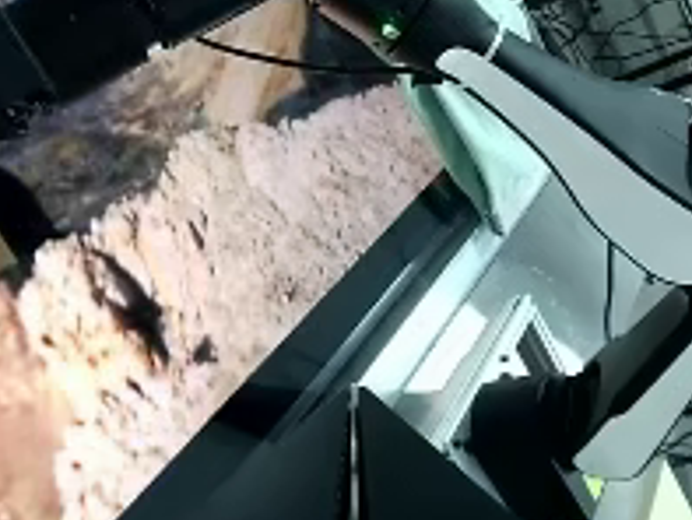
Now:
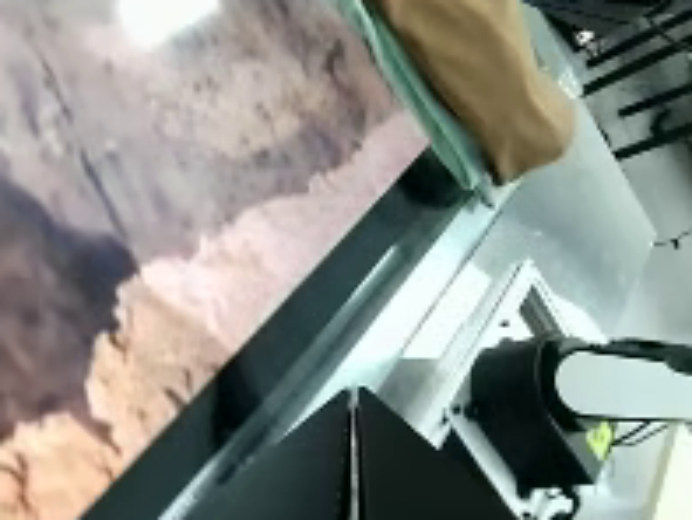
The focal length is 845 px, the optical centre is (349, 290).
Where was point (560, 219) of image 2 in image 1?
[556, 256]
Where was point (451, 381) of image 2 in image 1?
[451, 415]
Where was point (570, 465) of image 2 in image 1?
[567, 502]
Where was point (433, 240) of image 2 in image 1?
[439, 273]
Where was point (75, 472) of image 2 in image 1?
[93, 495]
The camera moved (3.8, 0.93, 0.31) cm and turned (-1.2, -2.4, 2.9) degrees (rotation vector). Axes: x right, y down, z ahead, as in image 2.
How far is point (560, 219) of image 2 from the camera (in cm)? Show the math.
In image 1: (556, 256)
Lens distortion: small
Without the rotation = (556, 256) rotated by (1.2, 2.4, -2.9) degrees = (592, 226)
Parallax in x = 592 − 560 = 32 px
Pixels from centre = 592 − 349 = 243 px
Depth = (focal length × move right − pixels from centre × move ahead) ÷ parallax = (845 × 3.8 − 243 × 0.31) ÷ 32 = (3211 − 75.33) ÷ 32 = 3135.67 ÷ 32 = 98.0 cm
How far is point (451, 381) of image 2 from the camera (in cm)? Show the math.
In image 1: (451, 415)
Lens distortion: small
Without the rotation = (451, 415) rotated by (1.2, 2.4, -2.9) degrees = (493, 391)
Parallax in x = 493 − 451 = 42 px
Pixels from centre = 493 − 349 = 144 px
Depth = (focal length × move right − pixels from centre × move ahead) ÷ parallax = (845 × 3.8 − 144 × 0.31) ÷ 42 = (3211 − 44.64) ÷ 42 = 3166.36 ÷ 42 = 75.4 cm
